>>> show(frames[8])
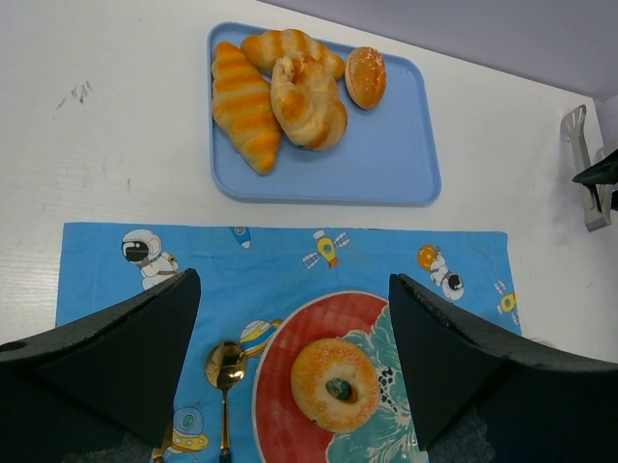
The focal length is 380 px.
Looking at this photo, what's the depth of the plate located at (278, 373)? Approximately 37.2 cm.
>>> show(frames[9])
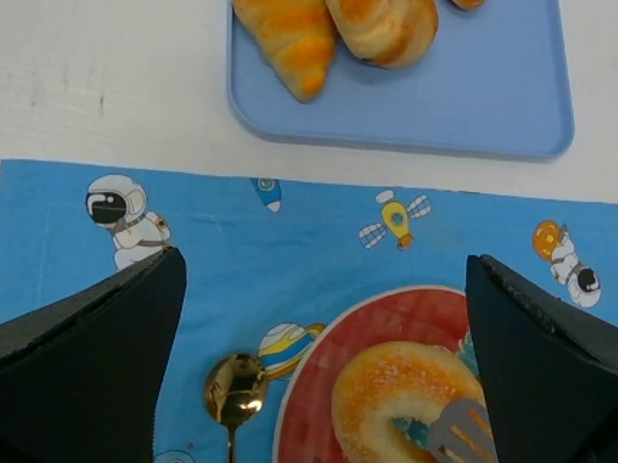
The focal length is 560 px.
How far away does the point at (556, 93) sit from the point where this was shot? Approximately 49.2 cm.
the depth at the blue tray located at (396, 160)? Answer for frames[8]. Approximately 50.7 cm.
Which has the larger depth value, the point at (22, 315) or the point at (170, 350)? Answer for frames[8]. The point at (22, 315).
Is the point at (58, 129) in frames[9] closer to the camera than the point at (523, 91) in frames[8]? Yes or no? Yes.
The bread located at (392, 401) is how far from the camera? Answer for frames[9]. Approximately 33.1 cm.
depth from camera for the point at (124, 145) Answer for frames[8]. Approximately 38.4 cm.
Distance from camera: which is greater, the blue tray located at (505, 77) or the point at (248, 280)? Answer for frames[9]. The blue tray located at (505, 77).
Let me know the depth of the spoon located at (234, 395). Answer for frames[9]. Approximately 35.5 cm.
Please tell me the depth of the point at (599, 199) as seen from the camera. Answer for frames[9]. Approximately 49.1 cm.
